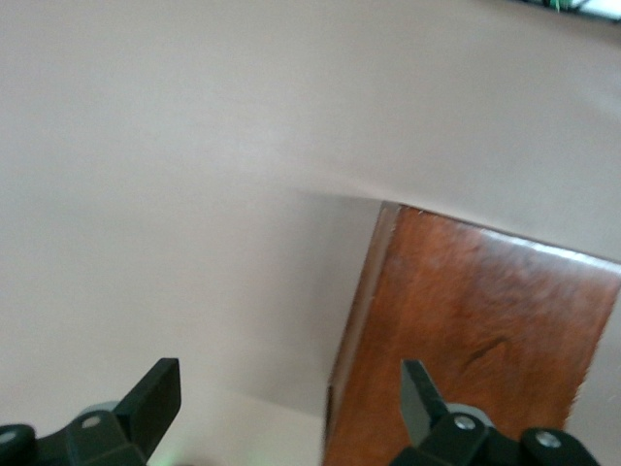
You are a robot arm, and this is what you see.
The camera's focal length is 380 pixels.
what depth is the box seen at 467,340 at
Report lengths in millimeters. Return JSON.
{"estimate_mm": 427}
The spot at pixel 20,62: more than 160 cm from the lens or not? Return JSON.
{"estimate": false}
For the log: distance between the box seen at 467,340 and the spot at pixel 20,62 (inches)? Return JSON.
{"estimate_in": 33.1}
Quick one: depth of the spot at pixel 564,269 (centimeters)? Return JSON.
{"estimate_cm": 41.0}
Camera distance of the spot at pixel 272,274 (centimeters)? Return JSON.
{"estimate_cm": 65.7}
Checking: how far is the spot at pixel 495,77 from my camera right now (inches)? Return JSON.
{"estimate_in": 23.4}
